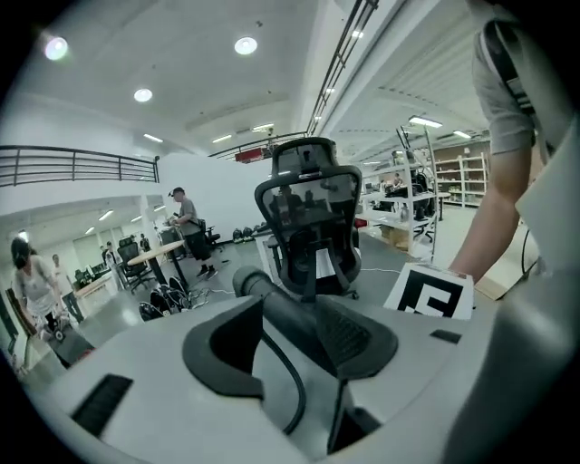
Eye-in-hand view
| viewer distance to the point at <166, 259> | 3.798 m |
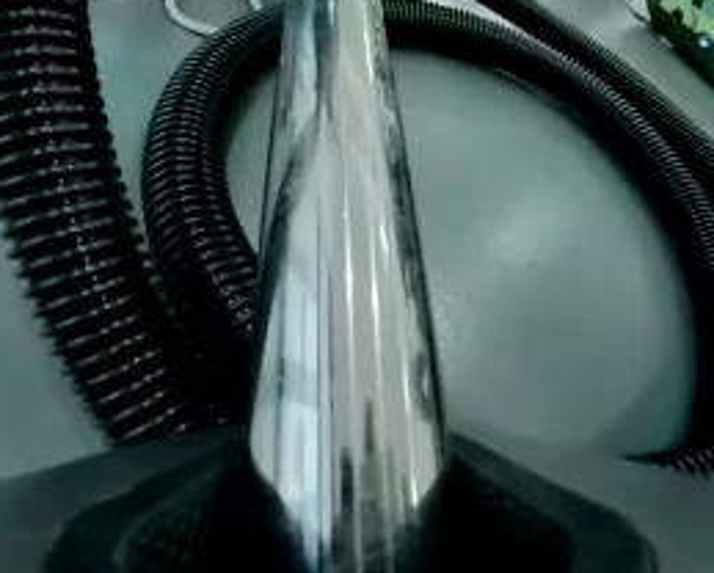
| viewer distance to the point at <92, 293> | 0.109 m |
